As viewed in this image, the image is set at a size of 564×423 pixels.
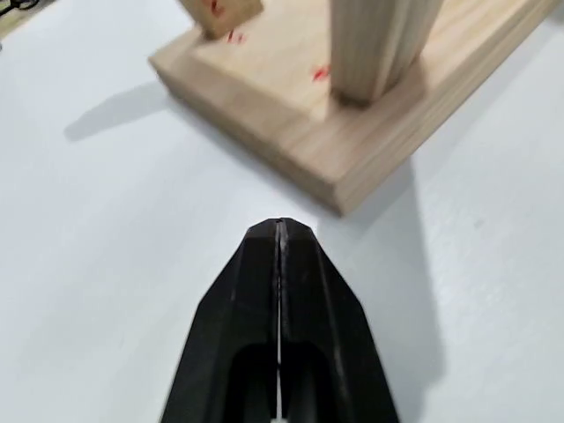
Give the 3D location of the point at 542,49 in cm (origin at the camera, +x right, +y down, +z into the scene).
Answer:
(13.8, -8.9, 13.6)

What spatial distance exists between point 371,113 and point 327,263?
76 millimetres

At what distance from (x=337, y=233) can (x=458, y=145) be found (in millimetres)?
68

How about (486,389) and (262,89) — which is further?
(262,89)

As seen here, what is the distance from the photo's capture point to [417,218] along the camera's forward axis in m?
0.108

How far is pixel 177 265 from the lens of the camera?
0.390 ft

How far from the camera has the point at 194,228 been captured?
0.127 meters

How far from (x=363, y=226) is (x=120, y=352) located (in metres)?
0.110

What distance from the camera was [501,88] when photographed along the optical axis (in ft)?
0.424

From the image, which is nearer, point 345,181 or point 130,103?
point 345,181

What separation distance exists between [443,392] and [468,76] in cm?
13.1

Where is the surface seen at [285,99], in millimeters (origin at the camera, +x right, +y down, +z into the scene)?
(2, -59, 131)

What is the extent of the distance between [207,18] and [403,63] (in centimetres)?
12.5

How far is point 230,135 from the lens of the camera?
15.1 centimetres

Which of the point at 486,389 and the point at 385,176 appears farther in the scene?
the point at 385,176

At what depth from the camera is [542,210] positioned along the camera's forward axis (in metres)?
0.099

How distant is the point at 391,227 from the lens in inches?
4.27

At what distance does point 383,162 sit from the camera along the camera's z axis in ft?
0.370

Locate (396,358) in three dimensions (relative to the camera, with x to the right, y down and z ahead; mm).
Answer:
(38, 45, 87)

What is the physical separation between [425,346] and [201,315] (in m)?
0.073

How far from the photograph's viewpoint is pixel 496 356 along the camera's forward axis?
0.268 feet

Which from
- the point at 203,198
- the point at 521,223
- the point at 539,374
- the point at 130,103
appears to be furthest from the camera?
the point at 130,103

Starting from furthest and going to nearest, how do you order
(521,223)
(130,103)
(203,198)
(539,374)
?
(130,103), (203,198), (521,223), (539,374)
